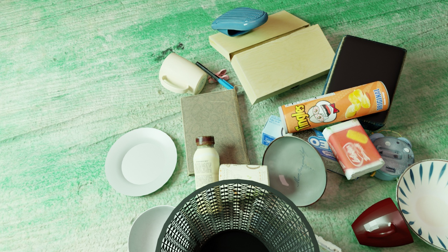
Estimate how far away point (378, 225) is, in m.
0.559
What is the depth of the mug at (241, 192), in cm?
67.5
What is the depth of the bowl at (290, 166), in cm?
67.6
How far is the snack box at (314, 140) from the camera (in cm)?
71.7
